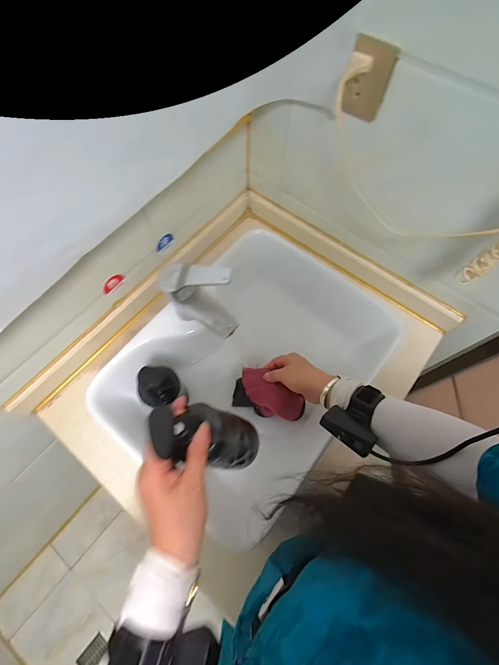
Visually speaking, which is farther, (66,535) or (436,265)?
(66,535)

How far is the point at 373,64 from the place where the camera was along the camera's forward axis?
16.92 inches

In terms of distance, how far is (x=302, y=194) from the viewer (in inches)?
28.01

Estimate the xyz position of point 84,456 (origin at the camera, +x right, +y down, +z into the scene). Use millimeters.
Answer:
(-320, 240, 609)

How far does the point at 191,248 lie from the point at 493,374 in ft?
2.990

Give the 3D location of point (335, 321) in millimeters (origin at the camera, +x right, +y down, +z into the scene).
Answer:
(170, -23, 625)

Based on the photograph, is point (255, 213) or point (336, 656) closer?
point (336, 656)

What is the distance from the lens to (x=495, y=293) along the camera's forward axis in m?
0.583

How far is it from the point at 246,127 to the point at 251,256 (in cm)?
26.6

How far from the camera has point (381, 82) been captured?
44.1 cm

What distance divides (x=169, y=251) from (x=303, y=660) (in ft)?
2.130

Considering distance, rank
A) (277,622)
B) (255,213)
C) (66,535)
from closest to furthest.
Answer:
(277,622) < (255,213) < (66,535)

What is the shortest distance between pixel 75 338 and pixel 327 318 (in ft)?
1.641

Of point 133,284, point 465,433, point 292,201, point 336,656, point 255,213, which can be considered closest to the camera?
point 336,656

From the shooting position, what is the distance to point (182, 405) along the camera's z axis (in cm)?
37.2

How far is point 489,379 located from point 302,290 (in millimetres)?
691

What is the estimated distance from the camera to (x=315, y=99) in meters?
0.499

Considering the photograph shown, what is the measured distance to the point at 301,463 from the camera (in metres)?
0.581

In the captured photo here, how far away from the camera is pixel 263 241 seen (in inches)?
25.17

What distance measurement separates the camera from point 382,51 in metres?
0.414

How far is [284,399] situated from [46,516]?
1.148 m

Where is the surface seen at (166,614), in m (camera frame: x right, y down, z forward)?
(-0.073, 0.248, 0.276)
